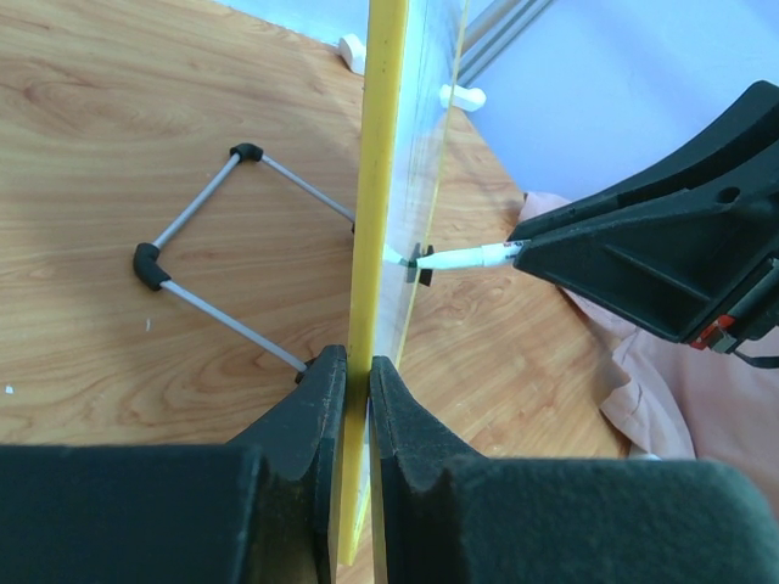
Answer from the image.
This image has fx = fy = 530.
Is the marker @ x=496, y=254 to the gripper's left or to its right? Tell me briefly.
Right!
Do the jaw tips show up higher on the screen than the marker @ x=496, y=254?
No.
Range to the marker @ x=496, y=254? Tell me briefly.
It's 22.8 cm away.
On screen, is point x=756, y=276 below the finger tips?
No.
